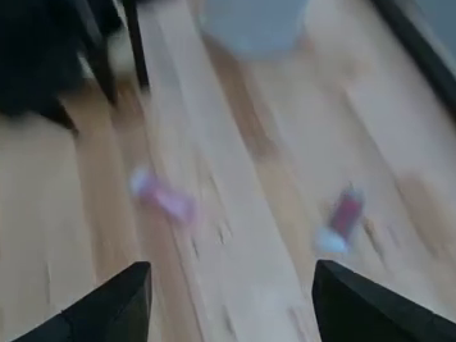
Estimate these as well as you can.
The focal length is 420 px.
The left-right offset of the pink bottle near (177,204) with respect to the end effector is 2.9cm to the left.
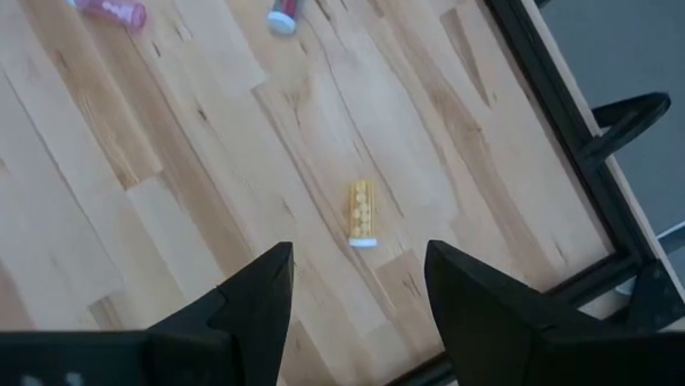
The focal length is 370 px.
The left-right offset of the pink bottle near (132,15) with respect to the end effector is 19.4cm to the left.
